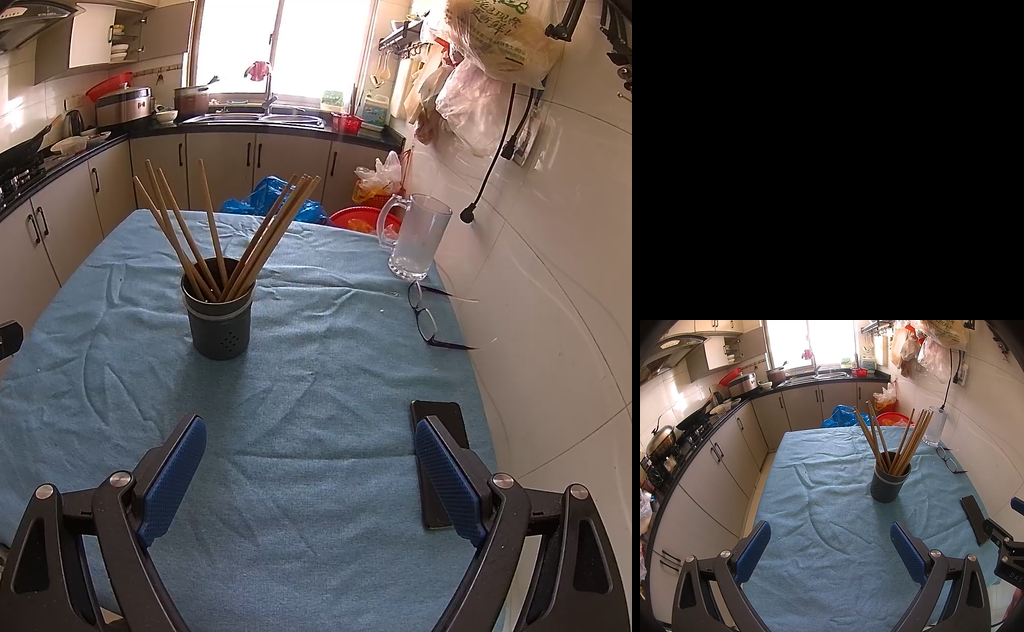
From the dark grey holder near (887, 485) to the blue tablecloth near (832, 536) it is 6.2 in.
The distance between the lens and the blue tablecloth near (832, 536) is 11.7 in.
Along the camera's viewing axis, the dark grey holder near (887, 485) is 11.6 in out.
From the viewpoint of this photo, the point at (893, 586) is 8.3 in away.
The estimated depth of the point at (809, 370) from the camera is 59.0 in.
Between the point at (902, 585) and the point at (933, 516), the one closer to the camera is the point at (902, 585).
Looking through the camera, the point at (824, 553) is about 10.8 in away.
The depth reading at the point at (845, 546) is 11.1 in.
